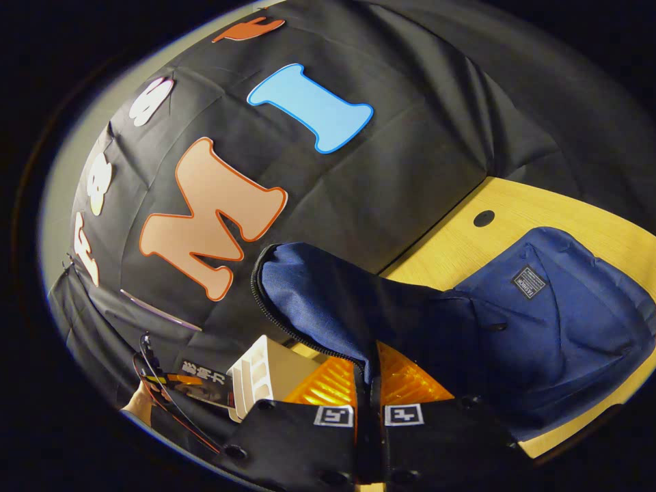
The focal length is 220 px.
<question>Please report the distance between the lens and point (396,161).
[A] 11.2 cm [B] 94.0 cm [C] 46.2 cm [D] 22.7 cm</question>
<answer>[C]</answer>
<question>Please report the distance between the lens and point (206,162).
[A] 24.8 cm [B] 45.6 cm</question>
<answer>[B]</answer>
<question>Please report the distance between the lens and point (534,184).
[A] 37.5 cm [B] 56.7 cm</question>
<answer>[A]</answer>
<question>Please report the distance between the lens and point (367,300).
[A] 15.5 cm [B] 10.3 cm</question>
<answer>[A]</answer>
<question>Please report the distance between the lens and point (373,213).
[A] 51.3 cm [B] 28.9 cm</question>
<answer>[A]</answer>
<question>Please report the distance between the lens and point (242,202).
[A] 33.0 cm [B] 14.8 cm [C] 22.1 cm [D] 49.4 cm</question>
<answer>[D]</answer>
